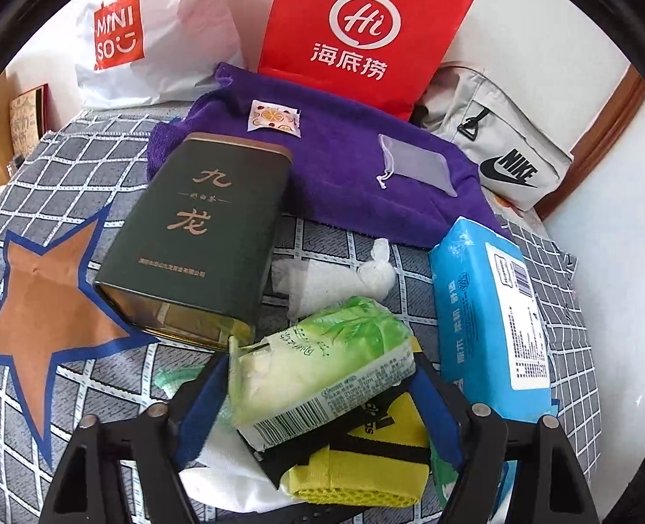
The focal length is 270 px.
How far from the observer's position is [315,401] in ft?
0.269

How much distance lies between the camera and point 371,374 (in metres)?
0.088

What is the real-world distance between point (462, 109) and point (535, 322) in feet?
1.083

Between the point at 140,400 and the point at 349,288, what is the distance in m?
0.148

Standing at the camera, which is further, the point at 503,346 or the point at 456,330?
the point at 456,330

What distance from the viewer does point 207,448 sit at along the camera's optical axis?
8.5 centimetres

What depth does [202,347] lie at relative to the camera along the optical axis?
0.139m

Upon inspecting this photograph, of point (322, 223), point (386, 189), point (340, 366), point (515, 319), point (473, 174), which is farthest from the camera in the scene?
point (473, 174)

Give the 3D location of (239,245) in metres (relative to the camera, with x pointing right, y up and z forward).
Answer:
(-0.036, 0.007, 0.113)

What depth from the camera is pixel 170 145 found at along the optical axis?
165 mm

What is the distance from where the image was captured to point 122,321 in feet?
0.423

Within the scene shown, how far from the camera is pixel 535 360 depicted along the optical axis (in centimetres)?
14.0

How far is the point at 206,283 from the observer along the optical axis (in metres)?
0.099

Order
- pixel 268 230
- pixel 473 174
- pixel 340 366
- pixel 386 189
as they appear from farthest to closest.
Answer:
1. pixel 473 174
2. pixel 386 189
3. pixel 268 230
4. pixel 340 366

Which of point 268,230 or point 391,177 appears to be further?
point 391,177

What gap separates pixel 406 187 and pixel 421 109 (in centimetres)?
17.7

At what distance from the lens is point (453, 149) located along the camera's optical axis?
0.344 meters

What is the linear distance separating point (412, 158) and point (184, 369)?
33.3cm

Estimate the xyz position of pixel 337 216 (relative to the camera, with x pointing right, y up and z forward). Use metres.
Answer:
(0.012, 0.035, 0.207)

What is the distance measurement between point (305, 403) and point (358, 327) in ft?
0.112

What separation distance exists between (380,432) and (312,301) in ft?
0.285

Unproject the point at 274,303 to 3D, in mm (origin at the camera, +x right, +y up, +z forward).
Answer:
(-31, -27, 169)

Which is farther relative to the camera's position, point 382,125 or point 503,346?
point 382,125
